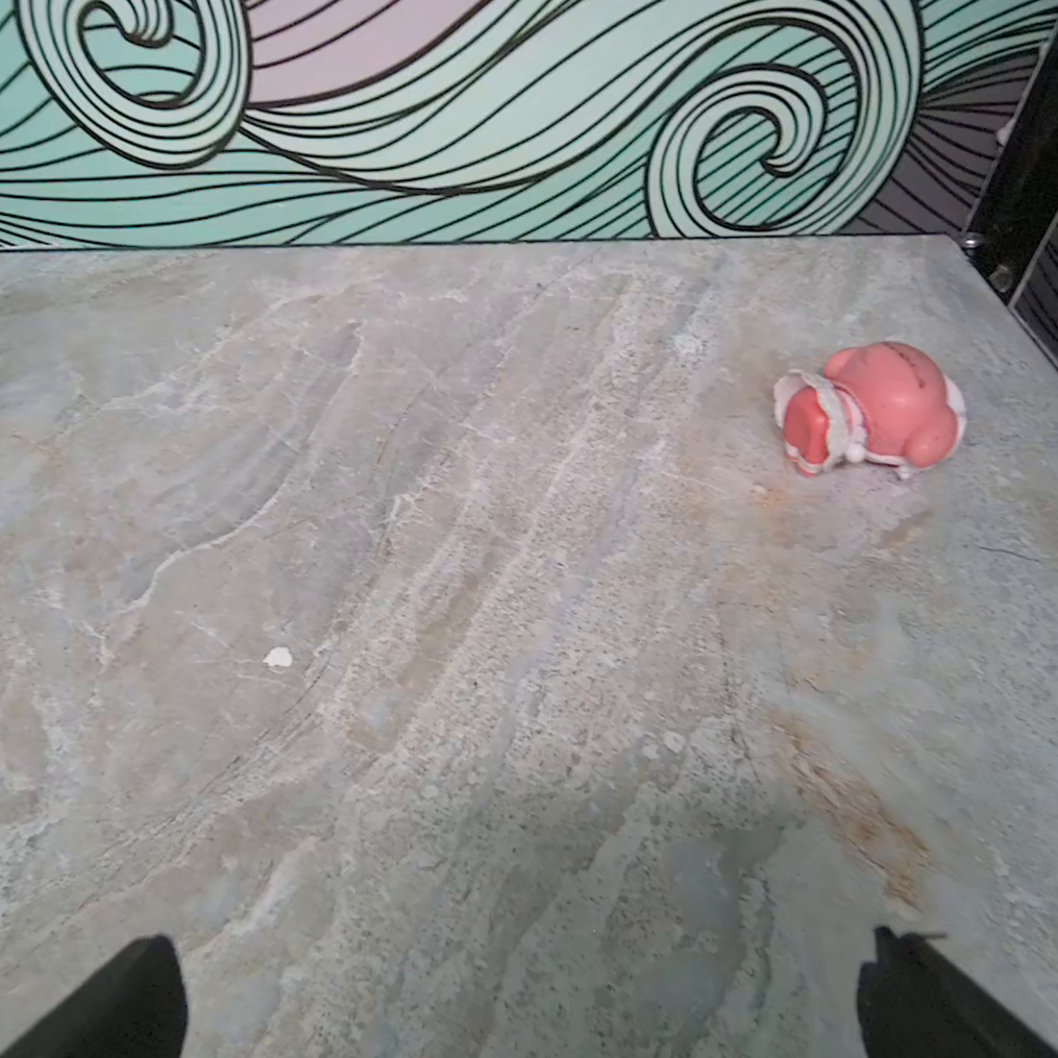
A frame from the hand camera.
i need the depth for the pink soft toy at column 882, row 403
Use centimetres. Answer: 26
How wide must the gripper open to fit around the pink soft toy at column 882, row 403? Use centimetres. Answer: 4
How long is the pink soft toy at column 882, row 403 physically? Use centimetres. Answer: 7
